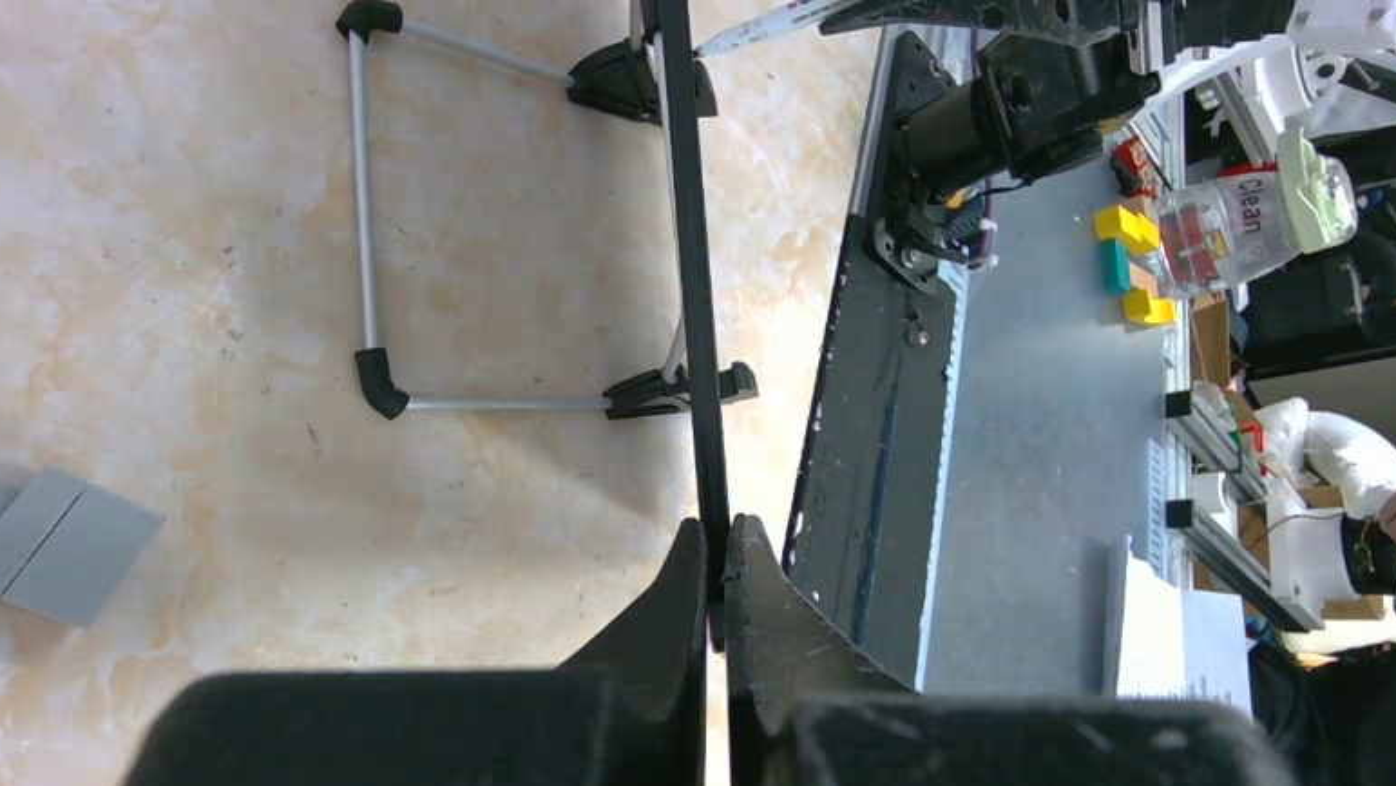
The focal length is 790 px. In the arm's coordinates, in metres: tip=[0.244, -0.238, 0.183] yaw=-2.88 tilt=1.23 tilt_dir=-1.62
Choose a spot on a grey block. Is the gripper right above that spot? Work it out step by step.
Grey block: at (104, 533)
Where the gripper would land: (411, 579)
Error right in the image ≈ -0.091 m
Error up in the image ≈ 0.006 m
Image right, in the arm's axes = (cos(yaw), sin(yaw)) = (cos(-2.88), sin(-2.88)) = (-0.966, -0.259)
Image up, in the arm's axes = (-sin(yaw), cos(yaw)) = (0.259, -0.966)
Move = error right * image right + error up * image up = -0.091 * (-0.966, -0.259) + 0.006 * (0.259, -0.966) = (0.089, 0.018) m
Target = tip + move = (0.244, -0.238) + (0.089, 0.018) = (0.333, -0.220) m
Length of the move = sqrt(0.089^2 + 0.018^2) = 0.091 m
Lined up (within 0.02 m)? 0.091 >= 0.02, so no
